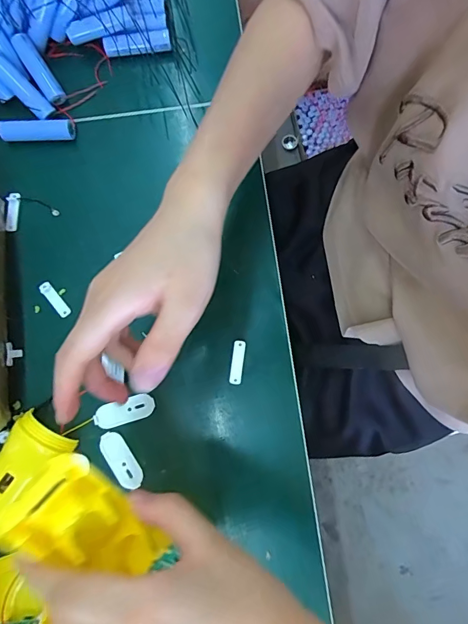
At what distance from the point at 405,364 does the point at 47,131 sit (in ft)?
1.34

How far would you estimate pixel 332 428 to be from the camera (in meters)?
0.43

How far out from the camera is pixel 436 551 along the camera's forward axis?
1.00 metres

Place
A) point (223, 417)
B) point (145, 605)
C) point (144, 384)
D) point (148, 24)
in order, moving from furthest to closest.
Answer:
point (148, 24)
point (223, 417)
point (144, 384)
point (145, 605)

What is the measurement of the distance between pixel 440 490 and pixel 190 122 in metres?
1.09

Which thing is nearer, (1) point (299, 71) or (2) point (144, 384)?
(2) point (144, 384)

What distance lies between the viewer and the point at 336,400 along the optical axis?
432 millimetres

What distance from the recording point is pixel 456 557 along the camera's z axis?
998mm

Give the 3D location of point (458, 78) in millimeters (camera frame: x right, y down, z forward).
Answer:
(128, -133, 219)

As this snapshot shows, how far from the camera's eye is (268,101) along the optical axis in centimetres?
28.0

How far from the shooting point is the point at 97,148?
396 mm

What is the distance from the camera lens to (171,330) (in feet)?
0.74

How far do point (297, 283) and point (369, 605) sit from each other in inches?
34.45

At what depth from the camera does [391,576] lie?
970 millimetres

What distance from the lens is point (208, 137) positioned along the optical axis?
0.841ft

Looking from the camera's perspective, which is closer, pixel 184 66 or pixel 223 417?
pixel 223 417

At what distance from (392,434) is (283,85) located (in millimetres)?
353

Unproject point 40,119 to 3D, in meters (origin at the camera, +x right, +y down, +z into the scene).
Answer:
(-0.181, -0.182, 0.383)

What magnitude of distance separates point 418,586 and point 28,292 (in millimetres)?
1097

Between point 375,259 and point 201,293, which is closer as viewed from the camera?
point 201,293

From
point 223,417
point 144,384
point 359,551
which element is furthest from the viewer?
point 359,551

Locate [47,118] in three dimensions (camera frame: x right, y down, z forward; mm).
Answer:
(-175, -183, 384)

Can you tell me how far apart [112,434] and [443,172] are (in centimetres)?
31.7
